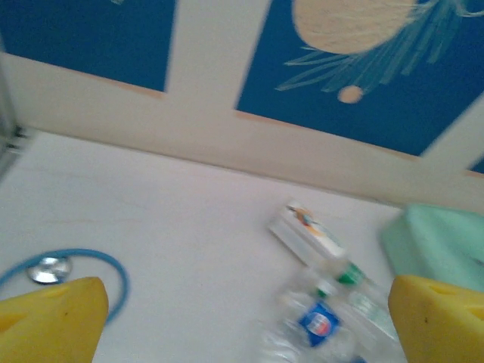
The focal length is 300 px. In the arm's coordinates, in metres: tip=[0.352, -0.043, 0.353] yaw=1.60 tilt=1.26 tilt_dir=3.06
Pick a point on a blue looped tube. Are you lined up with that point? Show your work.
Blue looped tube: pixel (123, 275)
Going straight down, the gripper lands: below the picture
Error right in the picture ~ -0.072 m
Error up in the picture ~ 0.160 m
Picture right, in the arm's axes = (cos(yaw), sin(yaw)) = (cos(1.60), sin(1.60)) = (-0.029, 1.000)
Picture up, in the arm's axes = (-sin(yaw), cos(yaw)) = (-1.000, -0.029)
Move = error right * picture right + error up * picture up = -0.072 * (-0.029, 1.000) + 0.160 * (-1.000, -0.029) = (-0.158, -0.077) m
Goal = tip + move = (0.352, -0.043) + (-0.158, -0.077) = (0.194, -0.120) m
Distance to move = sqrt((-0.158)**2 + (-0.077)**2) = 0.176 m
Lined up (within 0.02 m)? 0.176 >= 0.02, so no
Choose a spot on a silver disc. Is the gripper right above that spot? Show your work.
Silver disc: pixel (47, 268)
Going straight down, the gripper lands: below the picture
Error right in the picture ~ -0.168 m
Error up in the picture ~ 0.154 m
Picture right, in the arm's axes = (cos(yaw), sin(yaw)) = (cos(1.60), sin(1.60)) = (-0.029, 1.000)
Picture up, in the arm's axes = (-sin(yaw), cos(yaw)) = (-1.000, -0.029)
Move = error right * picture right + error up * picture up = -0.168 * (-0.029, 1.000) + 0.154 * (-1.000, -0.029) = (-0.149, -0.172) m
Goal = tip + move = (0.352, -0.043) + (-0.149, -0.172) = (0.203, -0.215) m
Distance to move = sqrt((-0.149)**2 + (-0.172)**2) = 0.228 m
Lined up (within 0.02 m)? 0.228 >= 0.02, so no
